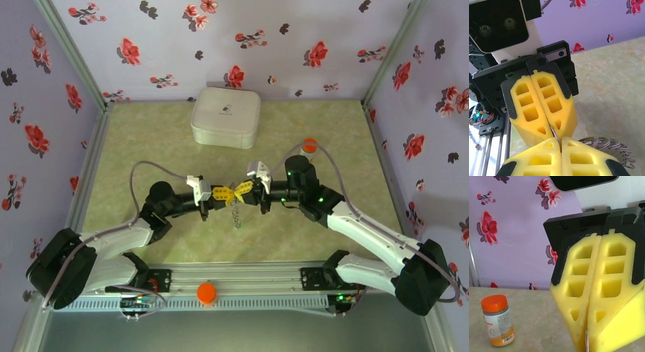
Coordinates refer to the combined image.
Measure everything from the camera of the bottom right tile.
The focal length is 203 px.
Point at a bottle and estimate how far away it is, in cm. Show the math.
Location: (497, 320)
Opposite edges: (492, 295), (504, 345)
Size in the image = √((504 − 492)² + (345 − 295)²) = 51 px
Physical size ≈ 11.4 cm
Depth = focal length × physical size ÷ size in the image = 203 × 11.4 ÷ 51 = 45.4 cm
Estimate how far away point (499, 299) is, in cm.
43.1
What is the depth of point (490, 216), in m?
0.73
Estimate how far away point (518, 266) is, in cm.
78.6
